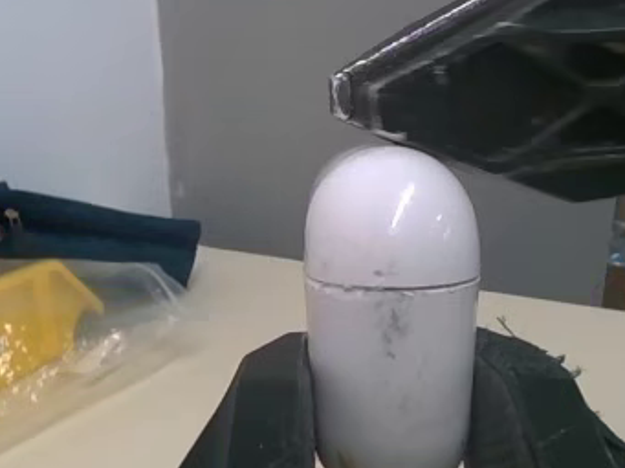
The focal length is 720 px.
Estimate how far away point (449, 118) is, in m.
0.090
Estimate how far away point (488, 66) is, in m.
0.086
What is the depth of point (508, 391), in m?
0.075
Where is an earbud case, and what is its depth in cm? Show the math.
Pixel: (391, 327)
Edge pixels: (307, 325), (475, 325)
Apparent span = 475 - 307 = 168 px
Actual span ≈ 1.9 cm
Distance from the camera = focal length × actual span / apparent span = 720 × 1.9 / 168 = 8.1 cm
